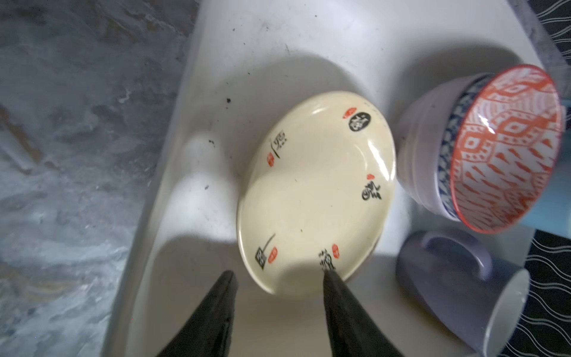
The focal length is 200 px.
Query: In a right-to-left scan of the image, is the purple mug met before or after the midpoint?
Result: before
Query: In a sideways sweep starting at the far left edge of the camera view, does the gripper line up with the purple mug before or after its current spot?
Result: after
